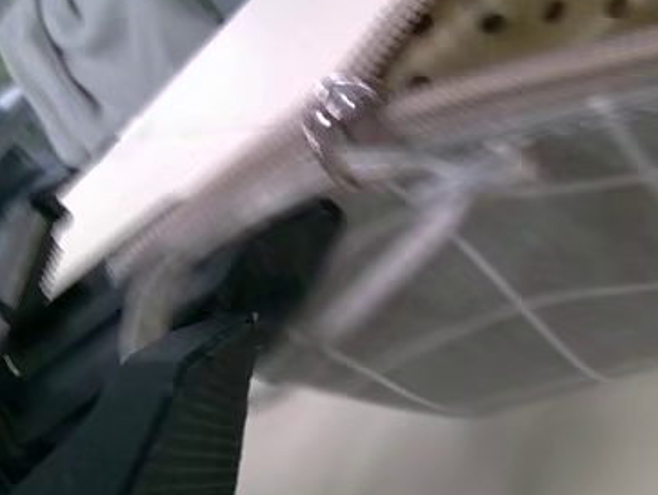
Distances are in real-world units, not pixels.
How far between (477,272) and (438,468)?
0.347 ft

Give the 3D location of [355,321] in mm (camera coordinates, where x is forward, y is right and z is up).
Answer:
(131, 5, -13)

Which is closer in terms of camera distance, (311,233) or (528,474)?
(311,233)

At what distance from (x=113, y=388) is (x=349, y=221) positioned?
5.0cm

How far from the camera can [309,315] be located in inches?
5.08

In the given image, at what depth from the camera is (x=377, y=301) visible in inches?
5.01

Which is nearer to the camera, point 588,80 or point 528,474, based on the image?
point 588,80

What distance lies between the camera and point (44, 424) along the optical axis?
131 mm

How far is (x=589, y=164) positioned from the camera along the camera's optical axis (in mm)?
102

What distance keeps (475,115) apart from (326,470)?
0.562ft

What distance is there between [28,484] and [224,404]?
27 millimetres

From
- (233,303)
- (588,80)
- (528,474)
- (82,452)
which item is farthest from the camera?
(528,474)

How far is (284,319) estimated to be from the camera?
127 mm

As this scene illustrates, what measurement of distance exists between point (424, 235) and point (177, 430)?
0.188 ft

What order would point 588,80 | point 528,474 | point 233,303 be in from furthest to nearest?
point 528,474
point 233,303
point 588,80

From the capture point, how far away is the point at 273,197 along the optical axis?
0.105m

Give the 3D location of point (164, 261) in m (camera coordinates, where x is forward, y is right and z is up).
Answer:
(0.113, -0.025, -0.002)

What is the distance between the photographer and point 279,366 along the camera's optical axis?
13.9cm

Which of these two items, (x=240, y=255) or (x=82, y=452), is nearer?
(x=82, y=452)

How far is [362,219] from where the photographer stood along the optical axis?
11.4 cm

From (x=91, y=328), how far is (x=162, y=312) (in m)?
0.019

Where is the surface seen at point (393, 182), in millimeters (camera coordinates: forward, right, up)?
(103, 9, 9)

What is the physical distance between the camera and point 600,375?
16.3cm
